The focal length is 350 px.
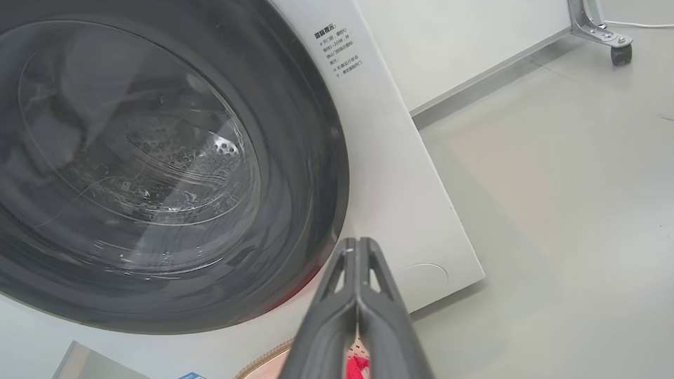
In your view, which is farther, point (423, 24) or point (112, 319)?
point (423, 24)

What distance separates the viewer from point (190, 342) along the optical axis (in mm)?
562

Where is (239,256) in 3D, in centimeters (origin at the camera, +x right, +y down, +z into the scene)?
(-13.0, 9.0, 46.5)

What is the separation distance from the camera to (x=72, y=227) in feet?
1.508

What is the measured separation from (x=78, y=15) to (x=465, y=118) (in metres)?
0.936

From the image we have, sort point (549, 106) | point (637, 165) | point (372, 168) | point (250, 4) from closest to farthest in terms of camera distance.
point (250, 4) < point (372, 168) < point (637, 165) < point (549, 106)

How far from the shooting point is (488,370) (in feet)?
1.547

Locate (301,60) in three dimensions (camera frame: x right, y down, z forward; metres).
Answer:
(-0.033, -0.121, 0.352)

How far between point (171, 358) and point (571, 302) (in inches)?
26.30

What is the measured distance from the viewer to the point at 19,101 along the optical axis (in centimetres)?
38.3

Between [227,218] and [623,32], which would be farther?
[623,32]

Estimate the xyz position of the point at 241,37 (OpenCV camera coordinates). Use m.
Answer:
(-0.084, -0.135, 0.340)

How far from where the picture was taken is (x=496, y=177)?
78.1 cm

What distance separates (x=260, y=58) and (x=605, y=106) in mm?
792

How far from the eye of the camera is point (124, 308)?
482mm

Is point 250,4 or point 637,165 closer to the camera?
point 250,4

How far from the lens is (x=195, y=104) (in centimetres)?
40.4

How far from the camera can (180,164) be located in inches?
17.68

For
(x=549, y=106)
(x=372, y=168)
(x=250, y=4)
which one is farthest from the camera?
(x=549, y=106)

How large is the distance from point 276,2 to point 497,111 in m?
0.808

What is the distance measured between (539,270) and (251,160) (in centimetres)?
49.5

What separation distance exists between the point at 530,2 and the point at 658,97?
398 millimetres

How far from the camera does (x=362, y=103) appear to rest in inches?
15.84
